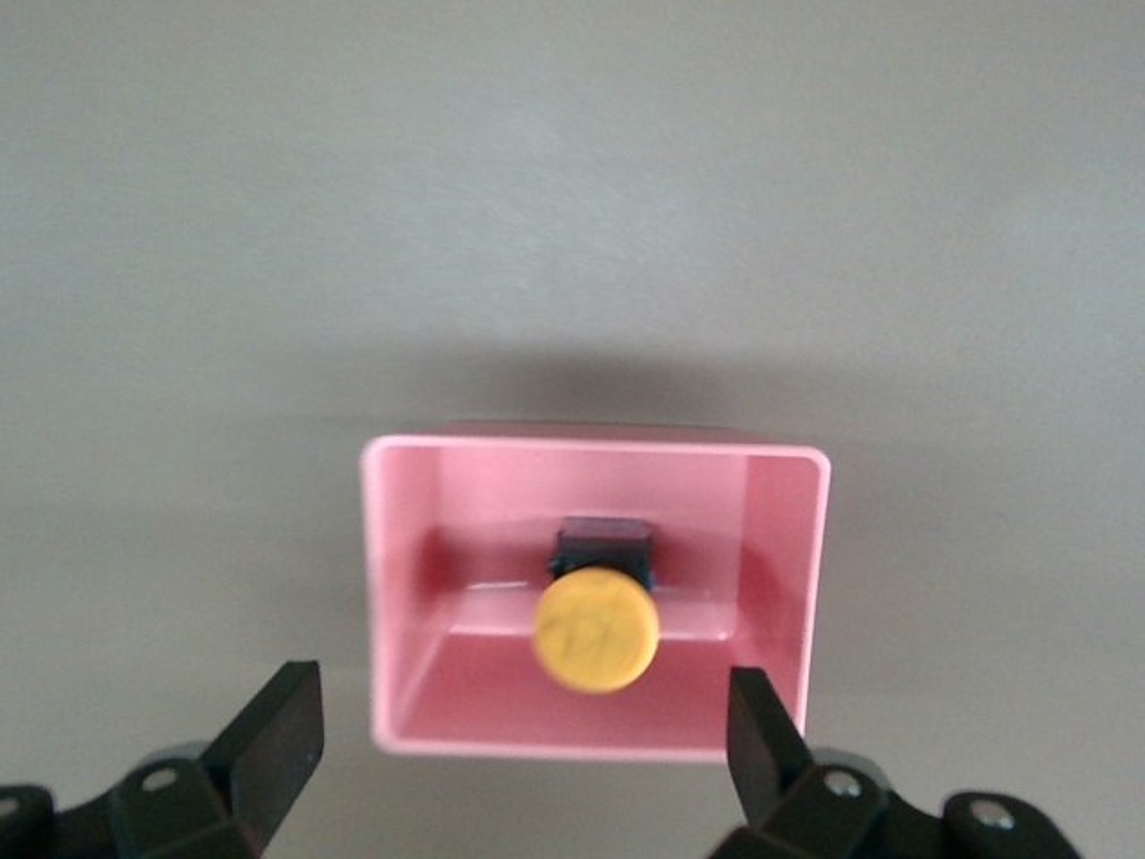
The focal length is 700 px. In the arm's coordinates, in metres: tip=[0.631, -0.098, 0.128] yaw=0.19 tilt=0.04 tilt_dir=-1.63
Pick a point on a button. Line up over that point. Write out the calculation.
Button: at (594, 630)
Spot straight below the gripper: (541, 600)
Gap right in the picture: about 0.016 m
Gap up in the picture: about -0.008 m
Picture right, in the arm's axes = (cos(yaw), sin(yaw)) = (cos(0.19), sin(0.19)) = (0.982, 0.189)
Picture up, in the arm's axes = (-sin(yaw), cos(yaw)) = (-0.189, 0.982)
Move = gap right * picture right + gap up * picture up = 0.016 * (0.982, 0.189) + (-0.008) * (-0.189, 0.982) = (0.017, -0.005) m
New position = tip + move = (0.631, -0.098) + (0.017, -0.005) = (0.648, -0.103) m
Length of the move = sqrt(0.017^2 + (-0.005)^2) = 0.018 m
Lined up before moving (within 0.02 m)? 0.018 < 0.02, so yes
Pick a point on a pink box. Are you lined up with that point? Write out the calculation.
Pink box: at (390, 589)
Spot straight below the gripper: (541, 600)
Gap right in the picture: about -0.051 m
Gap up in the picture: about -0.002 m
Picture right, in the arm's axes = (cos(yaw), sin(yaw)) = (cos(0.19), sin(0.19)) = (0.982, 0.189)
Picture up, in the arm's axes = (-sin(yaw), cos(yaw)) = (-0.189, 0.982)
Move = gap right * picture right + gap up * picture up = -0.051 * (0.982, 0.189) + (-0.002) * (-0.189, 0.982) = (-0.050, -0.012) m
New position = tip + move = (0.631, -0.098) + (-0.050, -0.012) = (0.581, -0.110) m
Length of the move = sqrt((-0.050)^2 + (-0.012)^2) = 0.051 m
Lined up (within 0.02 m)? 0.051 >= 0.02, so no
